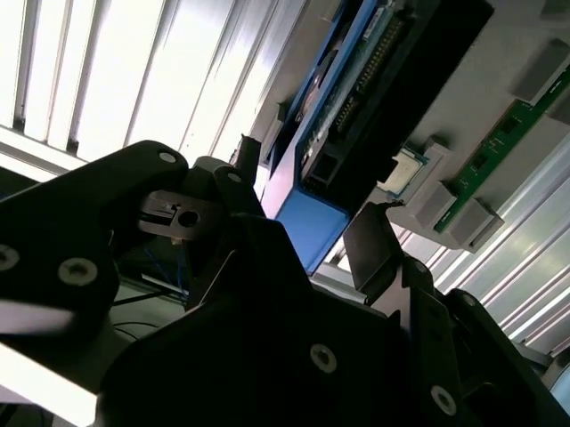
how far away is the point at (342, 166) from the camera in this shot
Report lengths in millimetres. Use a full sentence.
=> The estimated depth of the point at (342, 166) from the camera is 110 mm.
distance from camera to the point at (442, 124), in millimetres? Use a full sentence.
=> The point at (442, 124) appears at a camera distance of 248 mm.
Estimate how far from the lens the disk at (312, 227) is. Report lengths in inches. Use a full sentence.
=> The camera is separated from the disk at (312, 227) by 4.7 in.
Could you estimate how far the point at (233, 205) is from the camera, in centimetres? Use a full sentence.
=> The z-distance from the camera to the point at (233, 205) is 9.9 cm.
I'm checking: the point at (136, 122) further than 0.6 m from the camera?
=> Nope
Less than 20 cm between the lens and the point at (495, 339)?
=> Yep
